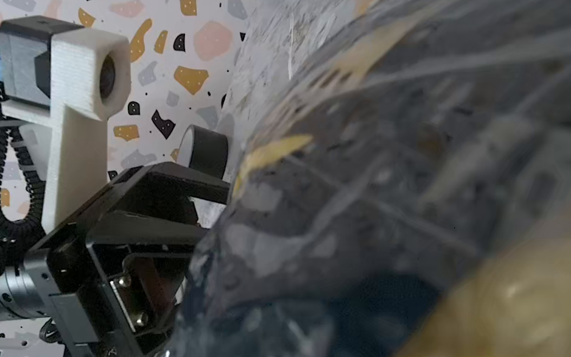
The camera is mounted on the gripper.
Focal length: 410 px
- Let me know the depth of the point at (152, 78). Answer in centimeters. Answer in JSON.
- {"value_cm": 65.7}
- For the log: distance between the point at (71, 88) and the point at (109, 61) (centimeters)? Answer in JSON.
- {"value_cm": 2.0}
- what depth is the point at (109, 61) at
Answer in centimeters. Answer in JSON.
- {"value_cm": 17.3}
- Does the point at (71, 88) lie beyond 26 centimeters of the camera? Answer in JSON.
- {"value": false}
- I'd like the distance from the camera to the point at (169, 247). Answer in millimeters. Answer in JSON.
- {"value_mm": 169}
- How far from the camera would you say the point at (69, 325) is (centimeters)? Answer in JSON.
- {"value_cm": 16.8}
